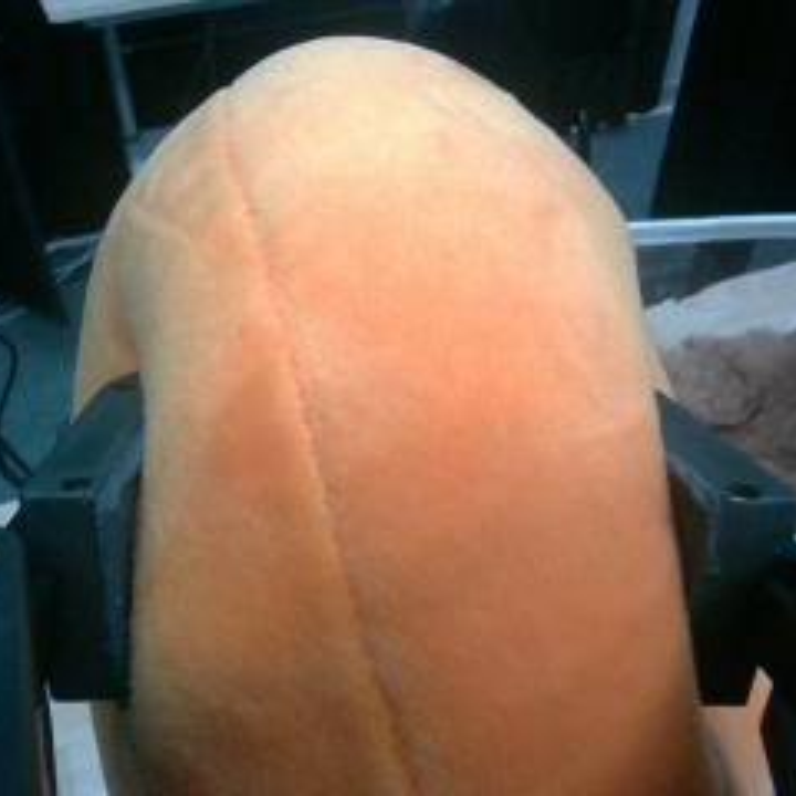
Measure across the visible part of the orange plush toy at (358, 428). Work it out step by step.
True size ≈ 5.5 cm
Edge pixels: (147, 446), (650, 405)
Size in the image = √((650 − 147)² + (446 − 405)²) = 505 px
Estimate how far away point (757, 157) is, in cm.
133.5
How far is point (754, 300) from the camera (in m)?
0.617
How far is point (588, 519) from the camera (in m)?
0.072
